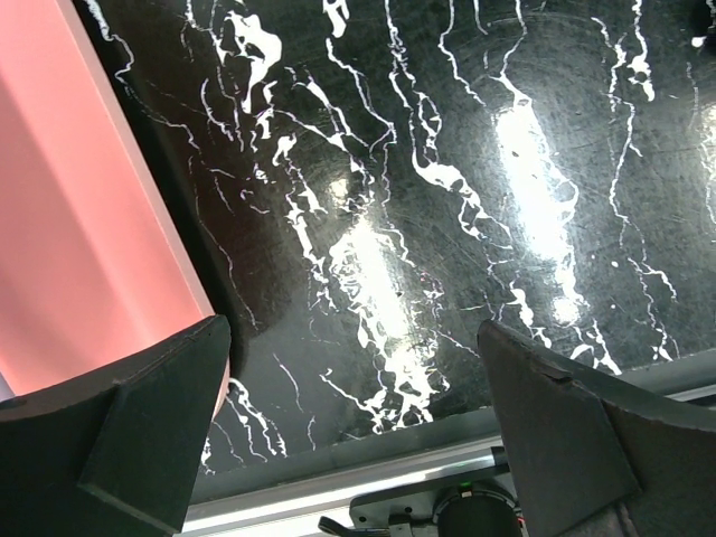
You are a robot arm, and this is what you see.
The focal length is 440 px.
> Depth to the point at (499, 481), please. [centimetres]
33.9 centimetres
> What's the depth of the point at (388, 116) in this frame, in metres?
0.273 metres
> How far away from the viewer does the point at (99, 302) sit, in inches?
12.2 inches
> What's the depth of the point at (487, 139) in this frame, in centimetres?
27.1 centimetres
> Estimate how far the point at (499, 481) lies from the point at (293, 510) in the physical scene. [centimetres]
17.8 centimetres
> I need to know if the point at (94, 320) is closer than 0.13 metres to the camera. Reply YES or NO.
NO
